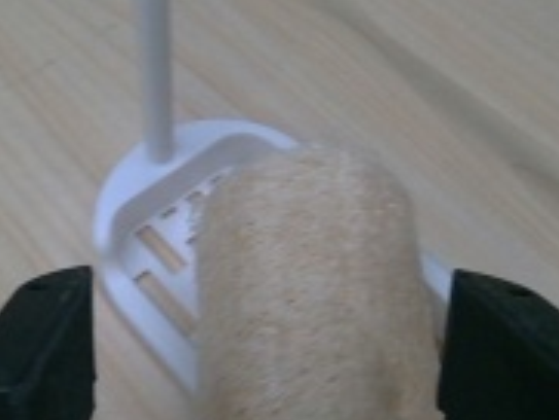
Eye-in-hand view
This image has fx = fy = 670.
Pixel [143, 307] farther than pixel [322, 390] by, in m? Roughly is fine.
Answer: 0.05
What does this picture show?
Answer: A tan, rough-textured cylinder like a loofah is between two dark gripper fingers, above a white slotted tray with an upright post on a light wood-grain surface.
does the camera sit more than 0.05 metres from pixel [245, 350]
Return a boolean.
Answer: True
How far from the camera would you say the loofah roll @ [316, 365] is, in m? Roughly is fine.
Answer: 0.12
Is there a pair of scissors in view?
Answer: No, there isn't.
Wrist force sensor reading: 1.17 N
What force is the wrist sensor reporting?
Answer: The wrist force sensor reads 1.17 N.
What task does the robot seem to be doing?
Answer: Picking up or placing a loofah
